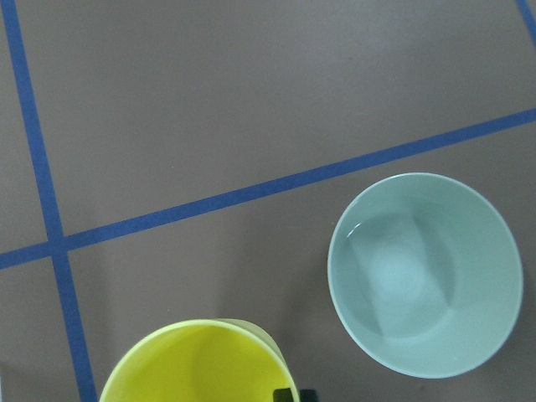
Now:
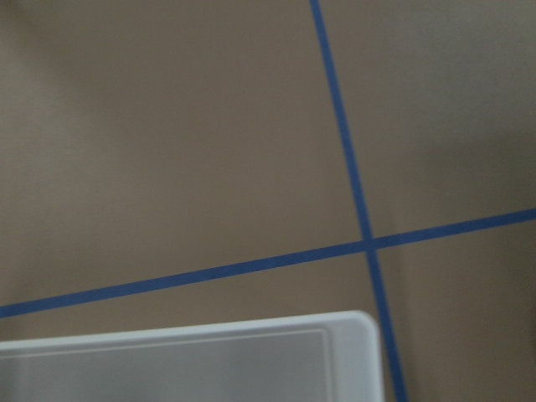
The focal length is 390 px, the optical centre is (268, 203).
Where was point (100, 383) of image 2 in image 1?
out of view
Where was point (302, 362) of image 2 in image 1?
out of view
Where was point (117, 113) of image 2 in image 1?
out of view
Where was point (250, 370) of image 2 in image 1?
out of view
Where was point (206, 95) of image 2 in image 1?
out of view
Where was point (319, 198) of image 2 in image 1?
out of view
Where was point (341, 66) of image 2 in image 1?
out of view
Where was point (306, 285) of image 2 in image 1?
out of view
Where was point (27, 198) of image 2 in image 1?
out of view
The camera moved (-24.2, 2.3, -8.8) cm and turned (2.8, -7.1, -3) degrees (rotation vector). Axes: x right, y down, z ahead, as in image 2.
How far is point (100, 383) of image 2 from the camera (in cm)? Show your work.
In image 1: out of view, so can't triangulate
Depth ≈ 31.8 cm
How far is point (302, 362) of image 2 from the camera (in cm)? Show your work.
In image 1: out of view, so can't triangulate
Depth ≈ 32.0 cm
